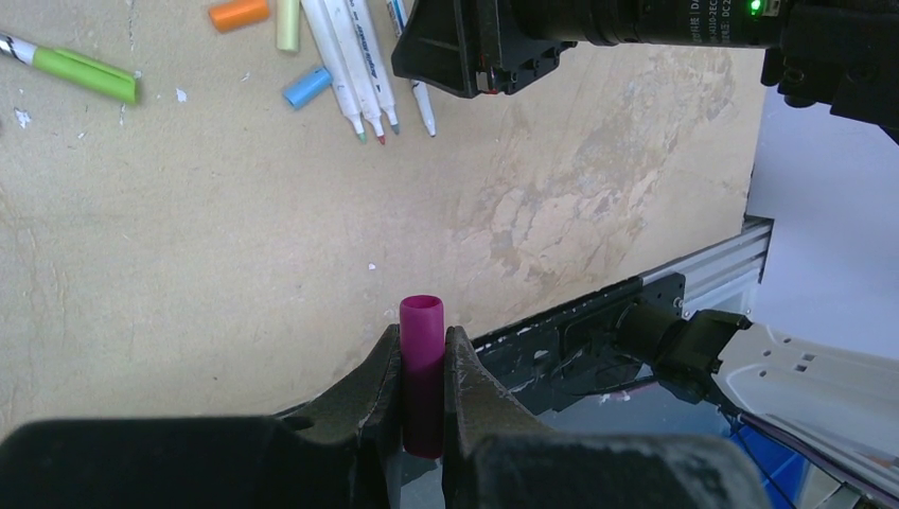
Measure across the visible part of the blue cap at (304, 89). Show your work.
True size ≈ 3.1 cm
Edge pixels: (288, 102), (328, 72)
Size in the image = √((328 − 288)² + (102 − 72)²) = 50 px
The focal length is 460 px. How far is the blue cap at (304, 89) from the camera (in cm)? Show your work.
Depth = focal length × true size / size in the image = 460 × 3.1 / 50 = 28.5 cm
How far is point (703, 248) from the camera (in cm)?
59.0
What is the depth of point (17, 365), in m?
0.26
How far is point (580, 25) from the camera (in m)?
0.19
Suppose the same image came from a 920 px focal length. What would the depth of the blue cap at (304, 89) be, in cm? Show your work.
Depth = focal length × true size / size in the image = 920 × 3.1 / 50 = 57.0 cm
